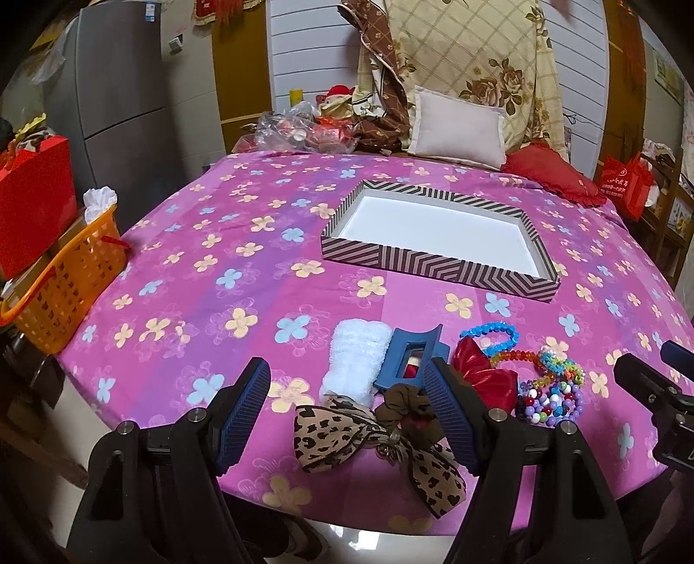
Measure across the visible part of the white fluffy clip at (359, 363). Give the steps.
True size ≈ 4.2 cm
Opposite edges: (329, 356), (380, 368)
Size in pixels = √((380 - 329)² + (368 - 356)²) = 52 px
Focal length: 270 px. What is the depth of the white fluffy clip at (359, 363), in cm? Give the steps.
Depth = focal length × true size / size in pixels = 270 × 4.2 / 52 = 21.8 cm
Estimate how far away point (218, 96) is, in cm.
103.4
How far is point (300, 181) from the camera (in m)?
0.594
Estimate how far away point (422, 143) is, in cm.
88.1
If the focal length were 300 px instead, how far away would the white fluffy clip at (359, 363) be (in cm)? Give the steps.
Depth = focal length × true size / size in pixels = 300 × 4.2 / 52 = 24.2 cm
